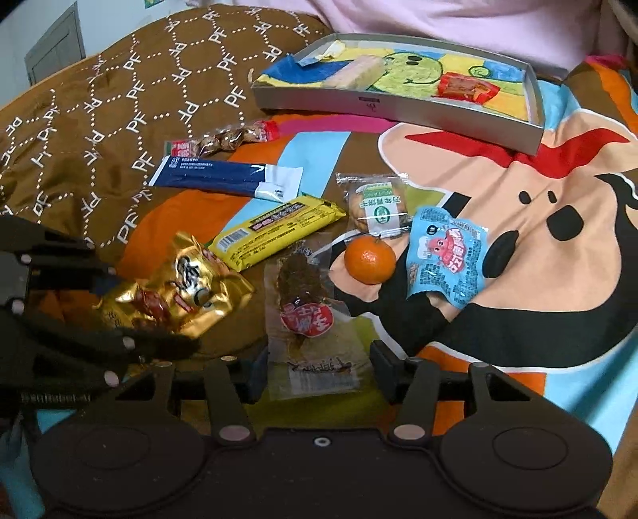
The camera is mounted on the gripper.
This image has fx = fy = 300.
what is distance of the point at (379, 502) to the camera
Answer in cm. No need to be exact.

about 4 cm

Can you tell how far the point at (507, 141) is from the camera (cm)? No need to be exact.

about 23 cm

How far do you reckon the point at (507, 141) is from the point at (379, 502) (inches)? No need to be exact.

about 12 in

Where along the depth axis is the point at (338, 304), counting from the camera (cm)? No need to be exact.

about 18 cm

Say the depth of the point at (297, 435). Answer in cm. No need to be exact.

about 6 cm

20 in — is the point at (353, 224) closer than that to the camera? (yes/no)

yes

